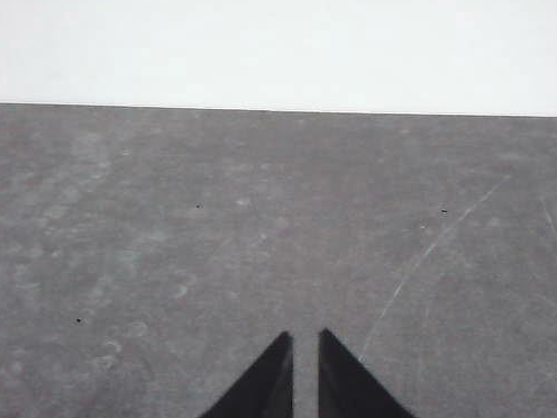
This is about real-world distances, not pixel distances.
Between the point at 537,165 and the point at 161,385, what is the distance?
0.479 metres

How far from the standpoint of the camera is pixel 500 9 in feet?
2.128

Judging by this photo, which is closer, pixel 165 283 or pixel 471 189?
pixel 165 283

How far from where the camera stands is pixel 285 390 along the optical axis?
0.099 metres

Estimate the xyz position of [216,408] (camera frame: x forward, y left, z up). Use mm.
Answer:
(85, 11, -34)

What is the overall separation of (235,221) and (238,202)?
1.46 inches

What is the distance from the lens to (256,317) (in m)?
0.332

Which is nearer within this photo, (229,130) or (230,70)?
(229,130)

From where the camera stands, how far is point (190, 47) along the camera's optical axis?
0.686m

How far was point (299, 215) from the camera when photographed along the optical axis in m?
0.455

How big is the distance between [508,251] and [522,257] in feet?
0.041

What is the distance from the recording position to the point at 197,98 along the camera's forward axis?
2.360 feet

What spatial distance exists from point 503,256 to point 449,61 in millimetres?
375

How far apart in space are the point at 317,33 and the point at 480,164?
274 millimetres

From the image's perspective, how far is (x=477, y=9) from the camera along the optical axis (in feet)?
2.133

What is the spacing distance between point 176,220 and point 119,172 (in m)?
0.124

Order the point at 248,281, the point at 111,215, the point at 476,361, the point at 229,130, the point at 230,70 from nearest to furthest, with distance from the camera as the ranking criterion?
the point at 476,361 < the point at 248,281 < the point at 111,215 < the point at 229,130 < the point at 230,70

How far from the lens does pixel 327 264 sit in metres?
0.386

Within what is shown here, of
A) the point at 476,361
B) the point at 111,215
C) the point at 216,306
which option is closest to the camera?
the point at 476,361

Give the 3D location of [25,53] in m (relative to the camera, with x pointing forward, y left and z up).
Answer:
(0.698, 0.334, 0.205)

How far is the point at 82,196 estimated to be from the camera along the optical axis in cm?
48.3

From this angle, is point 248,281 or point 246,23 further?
point 246,23

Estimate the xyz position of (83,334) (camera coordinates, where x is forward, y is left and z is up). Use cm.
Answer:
(31.7, 12.0, -7.7)
